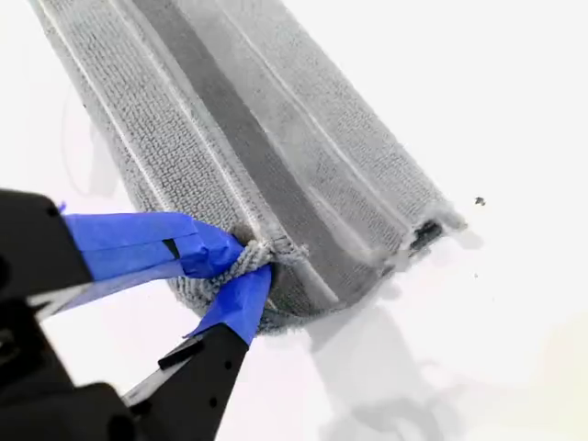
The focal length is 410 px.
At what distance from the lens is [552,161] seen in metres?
0.150

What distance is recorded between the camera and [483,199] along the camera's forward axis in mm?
163

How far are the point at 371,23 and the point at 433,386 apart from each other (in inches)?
6.35

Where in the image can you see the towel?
[275,139]

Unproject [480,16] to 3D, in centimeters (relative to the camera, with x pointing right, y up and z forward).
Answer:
(7.0, 7.9, 16.1)

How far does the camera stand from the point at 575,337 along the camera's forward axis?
14.8 cm

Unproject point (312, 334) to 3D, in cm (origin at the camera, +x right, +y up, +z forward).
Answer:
(0.8, -5.8, 21.1)

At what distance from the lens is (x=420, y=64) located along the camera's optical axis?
176 mm

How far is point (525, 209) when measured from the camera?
0.509ft

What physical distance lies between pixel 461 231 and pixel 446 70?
6.6cm

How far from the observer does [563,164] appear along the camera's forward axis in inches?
5.83

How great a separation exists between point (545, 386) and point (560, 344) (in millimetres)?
17

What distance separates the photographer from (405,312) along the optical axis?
18.3 centimetres

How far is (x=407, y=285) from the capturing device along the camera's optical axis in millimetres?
182

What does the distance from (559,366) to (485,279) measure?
0.127ft
